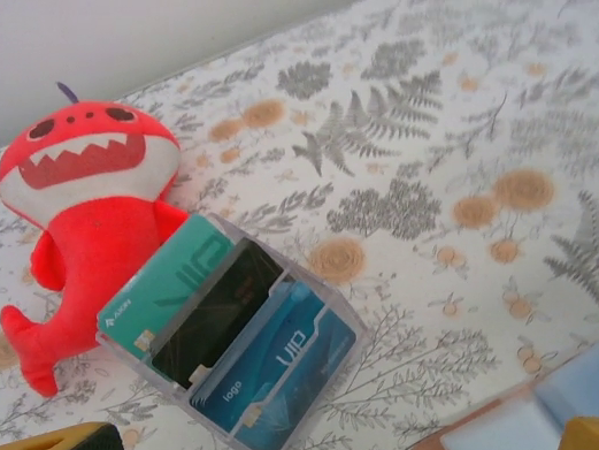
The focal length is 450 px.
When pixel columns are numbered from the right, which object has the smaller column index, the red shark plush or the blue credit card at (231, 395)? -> the blue credit card
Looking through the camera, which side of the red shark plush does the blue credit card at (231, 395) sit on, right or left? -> right
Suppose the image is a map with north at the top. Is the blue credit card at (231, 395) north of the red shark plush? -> no
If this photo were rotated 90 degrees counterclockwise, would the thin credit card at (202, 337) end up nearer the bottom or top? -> bottom
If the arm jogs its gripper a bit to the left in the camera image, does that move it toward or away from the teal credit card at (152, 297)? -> toward
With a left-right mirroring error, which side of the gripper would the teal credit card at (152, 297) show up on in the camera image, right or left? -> right
